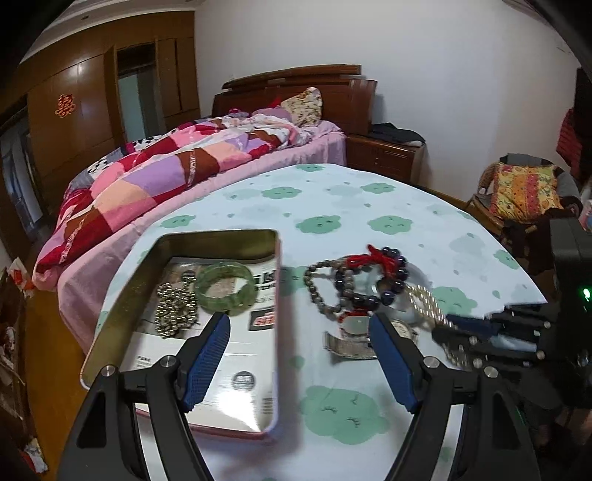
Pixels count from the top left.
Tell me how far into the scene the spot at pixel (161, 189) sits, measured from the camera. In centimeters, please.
I'd say 73 cm.
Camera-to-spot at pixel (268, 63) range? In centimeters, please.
Looks like 175 cm.
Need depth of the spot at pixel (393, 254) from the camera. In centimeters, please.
Approximately 21 cm.
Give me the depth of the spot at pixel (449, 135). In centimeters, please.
Looks like 128 cm.
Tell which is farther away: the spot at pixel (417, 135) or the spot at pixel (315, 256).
The spot at pixel (417, 135), it's more distant.
